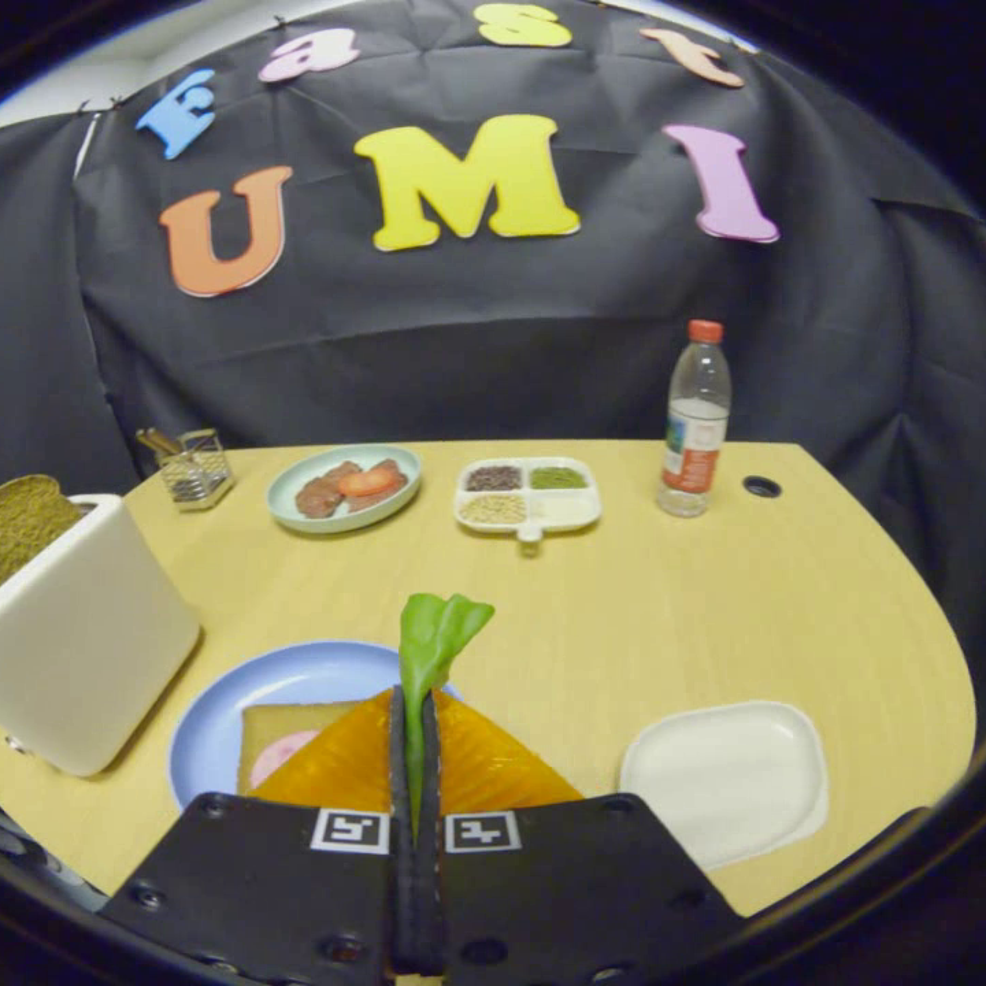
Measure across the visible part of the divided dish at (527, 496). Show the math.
Physical size ≈ 16.8 cm
Edge pixels: (453, 504), (601, 496)
Apparent size = √((601 − 453)² + (504 − 496)²) = 148 px
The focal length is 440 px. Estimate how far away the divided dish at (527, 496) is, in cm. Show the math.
Depth = focal length × physical size / apparent size = 440 × 16.8 / 148 = 49.9 cm
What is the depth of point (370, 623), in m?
0.359
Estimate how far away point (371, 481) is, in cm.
54.9
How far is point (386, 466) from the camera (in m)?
0.587
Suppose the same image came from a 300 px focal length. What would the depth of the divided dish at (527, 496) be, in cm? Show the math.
Depth = focal length × physical size / apparent size = 300 × 16.8 / 148 = 34.1 cm
